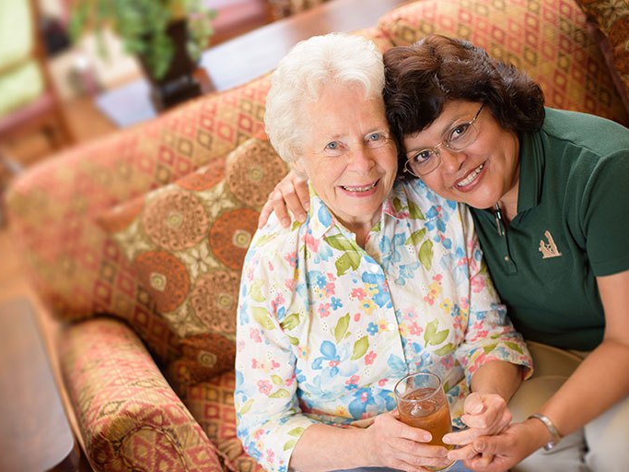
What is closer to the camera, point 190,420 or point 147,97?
point 190,420

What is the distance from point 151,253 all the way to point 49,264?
1.05 ft

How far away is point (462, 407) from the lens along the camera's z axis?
1327mm

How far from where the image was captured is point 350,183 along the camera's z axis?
3.99ft

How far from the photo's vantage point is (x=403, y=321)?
4.28ft

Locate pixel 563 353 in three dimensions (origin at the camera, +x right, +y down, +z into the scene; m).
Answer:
(0.54, 0.26, 1.41)

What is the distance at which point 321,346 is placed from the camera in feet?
4.21

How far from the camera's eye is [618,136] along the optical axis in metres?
1.18

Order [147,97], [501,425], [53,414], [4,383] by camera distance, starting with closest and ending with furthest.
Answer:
1. [501,425]
2. [53,414]
3. [4,383]
4. [147,97]

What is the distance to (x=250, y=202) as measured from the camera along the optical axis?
1505mm

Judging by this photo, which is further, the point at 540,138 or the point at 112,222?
the point at 112,222

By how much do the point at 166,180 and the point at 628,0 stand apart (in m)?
1.17

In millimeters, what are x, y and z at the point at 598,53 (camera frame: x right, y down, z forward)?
(678, -437, 1555)

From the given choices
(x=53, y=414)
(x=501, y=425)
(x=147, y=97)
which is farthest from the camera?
(x=147, y=97)

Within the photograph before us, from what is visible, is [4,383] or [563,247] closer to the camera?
[563,247]

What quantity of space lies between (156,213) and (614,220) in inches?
38.5

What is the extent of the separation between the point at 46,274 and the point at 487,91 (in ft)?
3.80

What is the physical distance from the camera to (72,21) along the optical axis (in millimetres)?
2083

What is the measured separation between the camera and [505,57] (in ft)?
5.11

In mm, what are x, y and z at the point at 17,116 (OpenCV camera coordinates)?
(-1901, -762, 4094)

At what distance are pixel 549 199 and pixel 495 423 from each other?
426 millimetres

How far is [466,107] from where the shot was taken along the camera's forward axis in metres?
1.20

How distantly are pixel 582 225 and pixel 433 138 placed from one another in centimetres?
31
